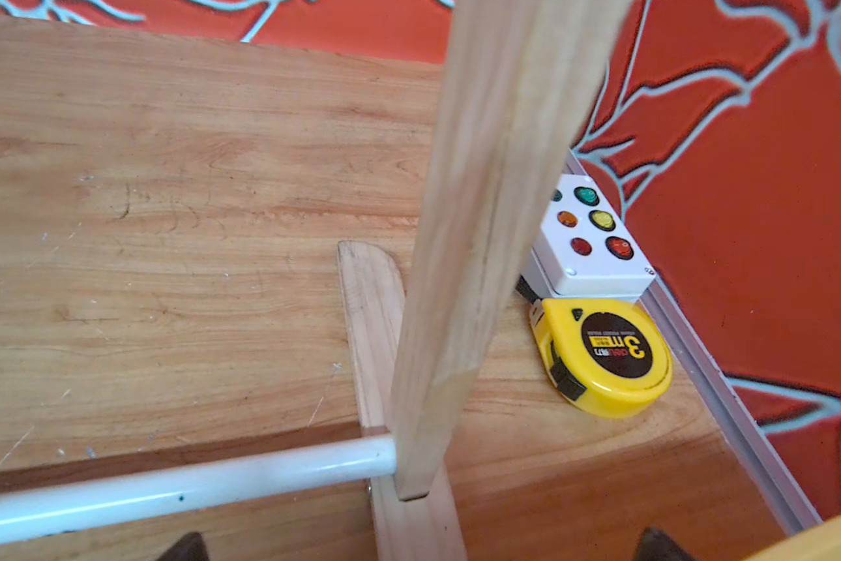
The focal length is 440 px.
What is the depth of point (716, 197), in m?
0.315
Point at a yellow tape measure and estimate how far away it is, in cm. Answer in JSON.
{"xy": [600, 342], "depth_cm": 20.6}
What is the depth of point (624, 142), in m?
0.393
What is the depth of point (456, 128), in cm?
7.0
